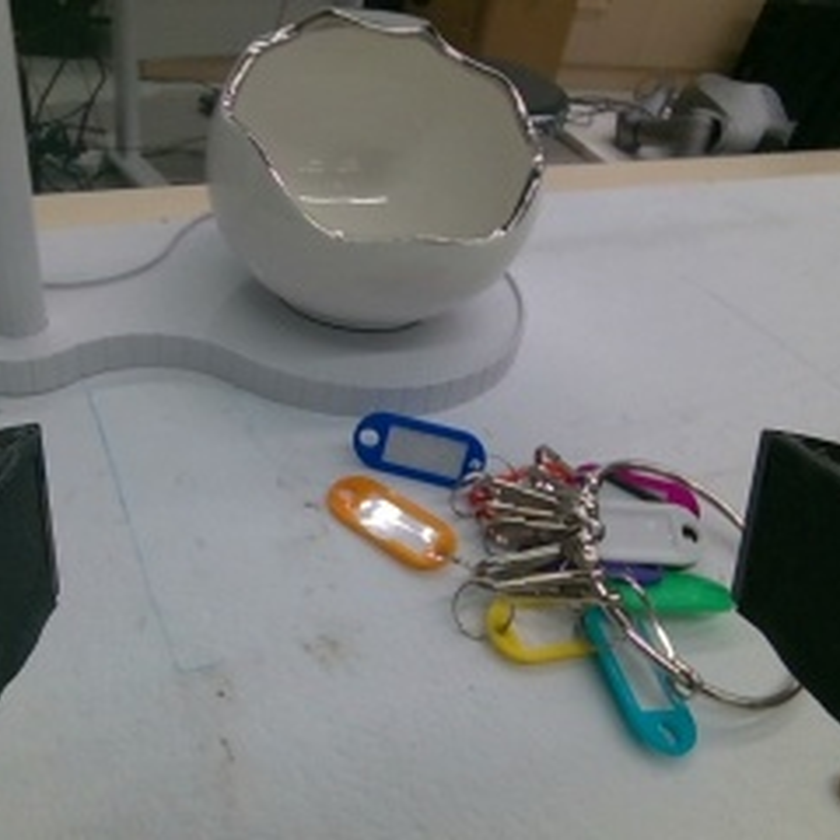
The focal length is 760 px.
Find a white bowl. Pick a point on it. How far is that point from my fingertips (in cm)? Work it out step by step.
Where the fingertips would meet: pixel (383, 470), depth ≈ 11.4 cm
White bowl: pixel (372, 155), depth ≈ 35.4 cm
Forward = object depth - fingertip depth = 35.4 - 11.4 = 24.0 cm
Right of the fingertips ≈ 1.5 cm
Down from the fingertips ≈ -13.1 cm
Distance = sqrt(forward^2 + right^2 + down^2) = sqrt(24.0^2 + 1.5^2 + (-13.1)^2) = 27.4 cm
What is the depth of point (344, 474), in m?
0.276
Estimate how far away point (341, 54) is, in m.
0.318
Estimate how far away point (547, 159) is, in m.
2.300
